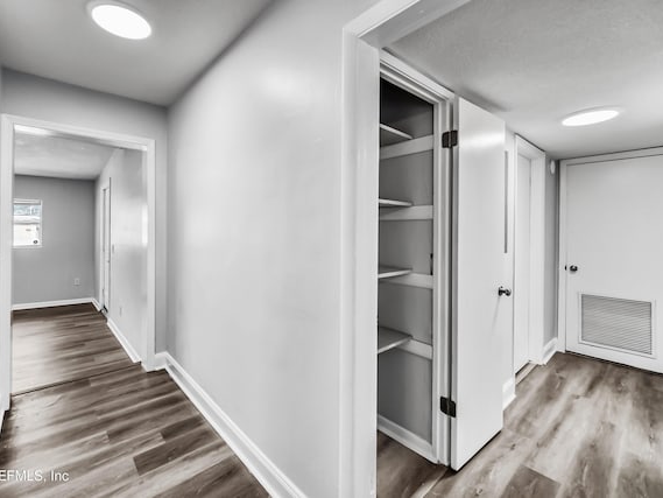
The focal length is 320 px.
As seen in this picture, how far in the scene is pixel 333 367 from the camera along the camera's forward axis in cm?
129

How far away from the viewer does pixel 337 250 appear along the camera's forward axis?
4.15ft

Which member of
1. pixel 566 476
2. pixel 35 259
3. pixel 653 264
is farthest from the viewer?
pixel 35 259

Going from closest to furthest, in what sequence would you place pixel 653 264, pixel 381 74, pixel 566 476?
pixel 381 74 → pixel 566 476 → pixel 653 264

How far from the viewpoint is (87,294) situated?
6.02m

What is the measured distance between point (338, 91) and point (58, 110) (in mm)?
2405

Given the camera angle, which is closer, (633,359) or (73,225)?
(633,359)

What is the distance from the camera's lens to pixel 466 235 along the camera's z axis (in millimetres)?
1845

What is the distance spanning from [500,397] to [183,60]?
3.04 metres

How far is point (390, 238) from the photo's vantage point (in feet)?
7.17

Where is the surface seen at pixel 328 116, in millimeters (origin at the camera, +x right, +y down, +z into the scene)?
(-17, -530, 1297)

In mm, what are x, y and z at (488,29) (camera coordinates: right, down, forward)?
(668, -937, 1428)

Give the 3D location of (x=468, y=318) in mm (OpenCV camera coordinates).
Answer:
(771, 394, 1881)

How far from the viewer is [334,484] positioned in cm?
129

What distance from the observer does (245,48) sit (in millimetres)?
1802

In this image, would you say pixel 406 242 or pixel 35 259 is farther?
pixel 35 259

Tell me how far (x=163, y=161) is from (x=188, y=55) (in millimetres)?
1142

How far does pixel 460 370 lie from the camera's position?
6.03 ft

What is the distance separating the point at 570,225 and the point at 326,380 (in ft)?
12.0

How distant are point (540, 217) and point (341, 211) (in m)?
2.90

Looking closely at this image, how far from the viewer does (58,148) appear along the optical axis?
3874mm

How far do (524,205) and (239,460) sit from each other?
323 centimetres

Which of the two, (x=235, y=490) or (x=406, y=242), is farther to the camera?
(x=406, y=242)
